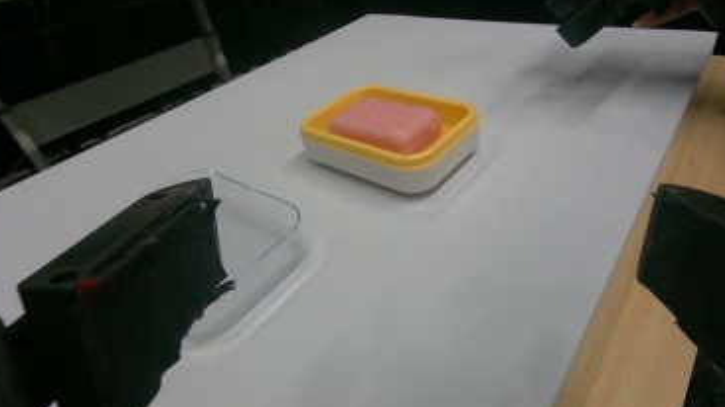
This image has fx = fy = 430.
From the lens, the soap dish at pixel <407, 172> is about 29 centimetres away.
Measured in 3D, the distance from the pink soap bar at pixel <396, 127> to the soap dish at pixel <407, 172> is 4 centimetres.
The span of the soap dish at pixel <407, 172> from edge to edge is 14 centimetres.
